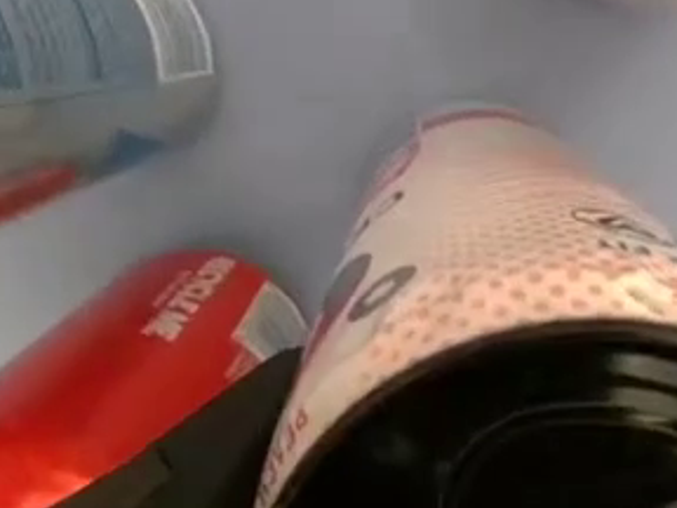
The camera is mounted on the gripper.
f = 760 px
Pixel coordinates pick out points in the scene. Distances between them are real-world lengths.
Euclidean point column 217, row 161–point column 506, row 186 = 12 cm
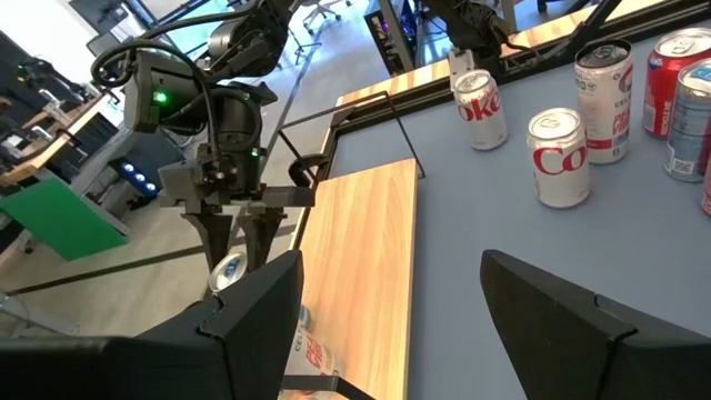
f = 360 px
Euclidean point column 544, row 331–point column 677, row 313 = 38 cm
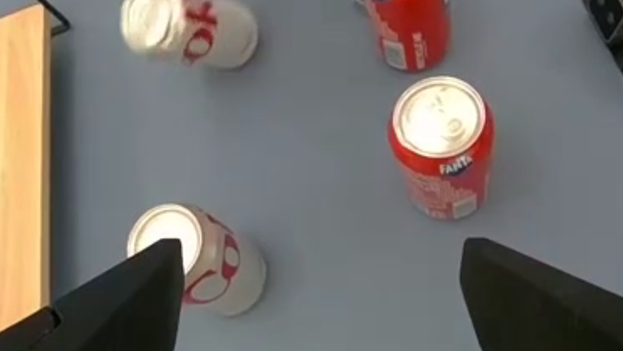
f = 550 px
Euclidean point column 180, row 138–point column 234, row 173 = 7 cm
